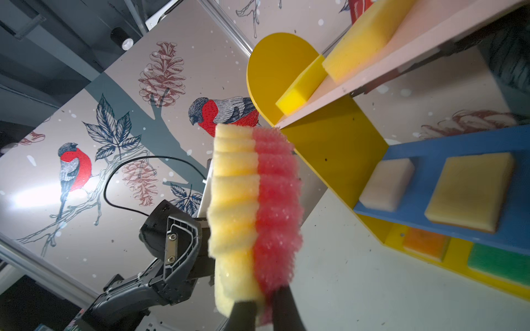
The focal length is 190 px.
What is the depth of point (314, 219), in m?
0.77
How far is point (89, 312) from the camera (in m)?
0.35
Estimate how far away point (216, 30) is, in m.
0.77
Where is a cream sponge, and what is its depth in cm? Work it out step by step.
Location: (385, 183)
Endpoints: (374, 209), (399, 158)
Size in pixels = √((399 - 374)² + (209 - 158)²) = 57 px
True size ≈ 11.7 cm
Distance = focal length · true size / size in pixels = 190 · 11.7 / 57 = 39.0 cm
